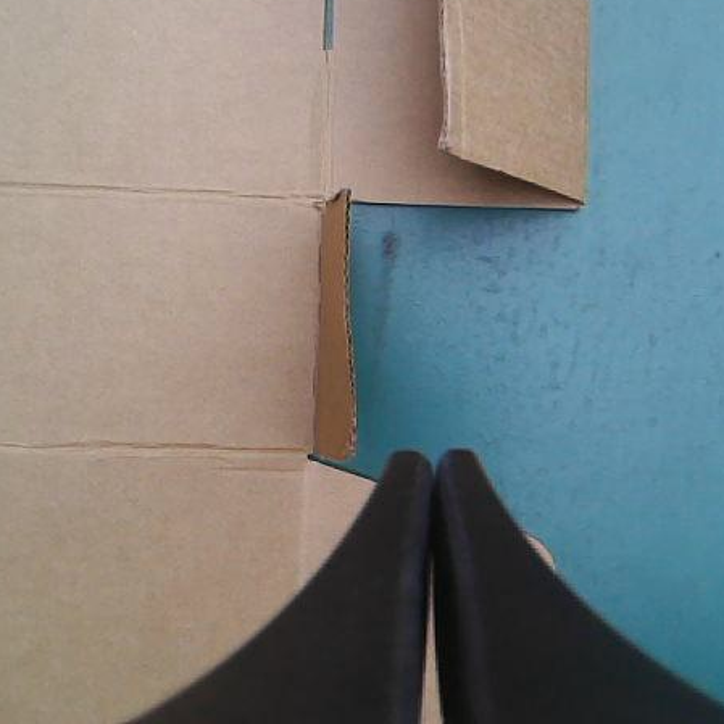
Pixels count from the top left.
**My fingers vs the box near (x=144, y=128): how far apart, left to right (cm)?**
left: 11.1 centimetres

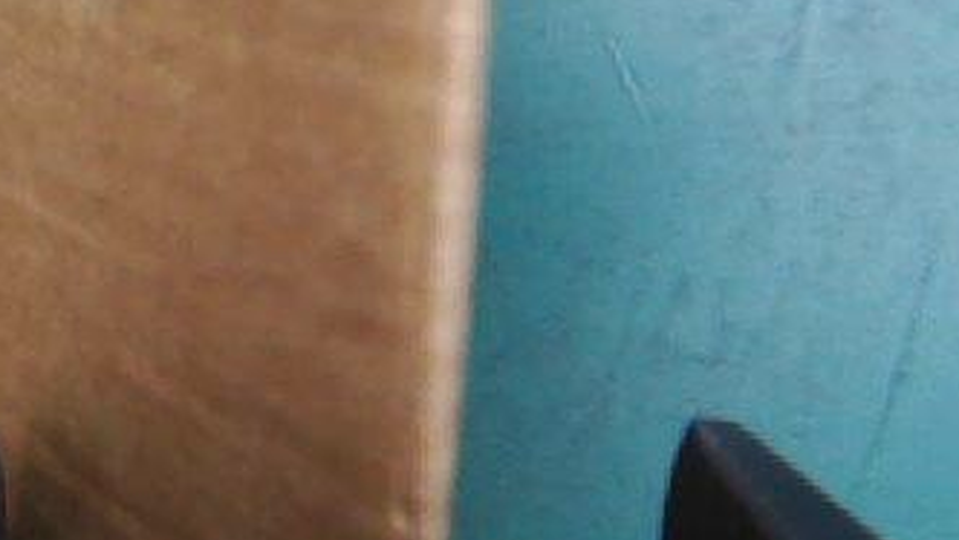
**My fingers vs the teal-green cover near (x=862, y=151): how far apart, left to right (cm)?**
right: 7.1 centimetres

